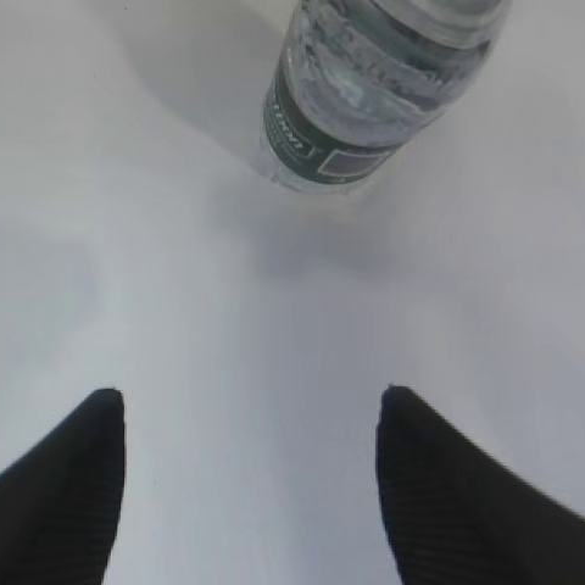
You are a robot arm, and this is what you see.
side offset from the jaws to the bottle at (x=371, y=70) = Right 3.2 centimeters.
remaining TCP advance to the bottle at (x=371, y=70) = 6.9 centimeters.
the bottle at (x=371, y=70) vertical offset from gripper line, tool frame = Up 6.6 centimeters.
